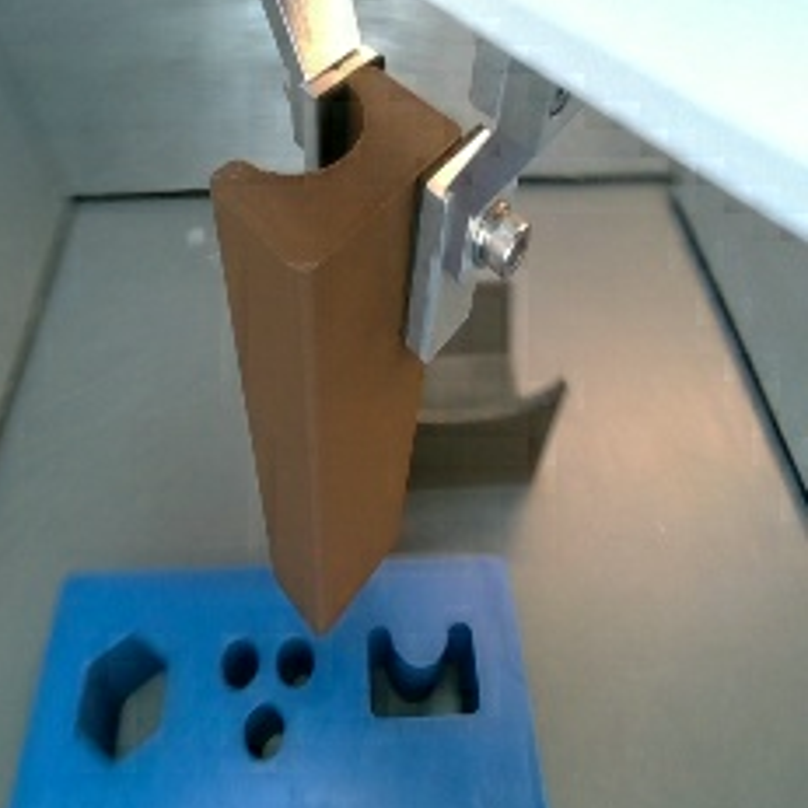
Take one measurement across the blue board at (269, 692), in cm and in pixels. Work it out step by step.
Physical size ~ 22.6 cm
Opposite edges: (40, 692), (526, 692)
Size in the image = 526 - 40 = 486 px
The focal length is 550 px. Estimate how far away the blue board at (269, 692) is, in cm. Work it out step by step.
Depth = focal length * physical size / size in the image = 550 * 22.6 / 486 = 25.6 cm
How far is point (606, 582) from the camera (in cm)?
32.4
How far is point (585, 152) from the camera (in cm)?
49.1
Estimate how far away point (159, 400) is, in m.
0.39
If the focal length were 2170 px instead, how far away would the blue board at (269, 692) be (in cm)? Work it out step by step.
Depth = focal length * physical size / size in the image = 2170 * 22.6 / 486 = 100.9 cm
